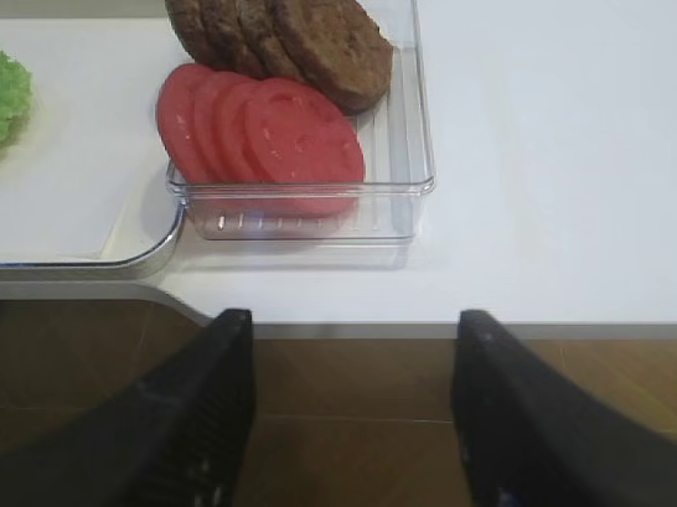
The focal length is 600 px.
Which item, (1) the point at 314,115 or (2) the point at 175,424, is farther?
(1) the point at 314,115

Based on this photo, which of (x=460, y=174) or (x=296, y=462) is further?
(x=296, y=462)

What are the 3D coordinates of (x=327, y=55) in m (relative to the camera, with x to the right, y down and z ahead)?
(-0.006, -0.117, 0.354)

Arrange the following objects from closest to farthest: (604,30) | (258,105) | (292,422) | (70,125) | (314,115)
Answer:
(258,105) < (314,115) < (70,125) < (604,30) < (292,422)

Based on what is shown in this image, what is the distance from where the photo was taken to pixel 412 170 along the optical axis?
363 mm

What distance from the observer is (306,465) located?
1.12m

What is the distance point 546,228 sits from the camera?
0.34 meters

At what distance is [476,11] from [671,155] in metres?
0.18

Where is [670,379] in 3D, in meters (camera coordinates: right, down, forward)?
(0.657, 0.250, 1.200)

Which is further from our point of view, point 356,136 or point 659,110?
point 659,110

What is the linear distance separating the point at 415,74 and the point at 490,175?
10.0 centimetres

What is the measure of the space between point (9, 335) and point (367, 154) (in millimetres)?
1164

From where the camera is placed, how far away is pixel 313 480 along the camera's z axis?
1107 millimetres

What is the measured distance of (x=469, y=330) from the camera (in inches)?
4.22

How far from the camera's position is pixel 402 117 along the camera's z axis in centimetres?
39.1

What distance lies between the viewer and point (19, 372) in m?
1.23

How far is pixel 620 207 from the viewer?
1.136 feet

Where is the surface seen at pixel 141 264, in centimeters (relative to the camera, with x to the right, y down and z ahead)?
(-9.8, 0.5, 30.6)

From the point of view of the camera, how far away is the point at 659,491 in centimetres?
5.7

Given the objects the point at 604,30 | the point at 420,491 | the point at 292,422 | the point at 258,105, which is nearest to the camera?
the point at 258,105

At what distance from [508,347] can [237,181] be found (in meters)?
0.23

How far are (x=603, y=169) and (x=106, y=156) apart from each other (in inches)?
11.93
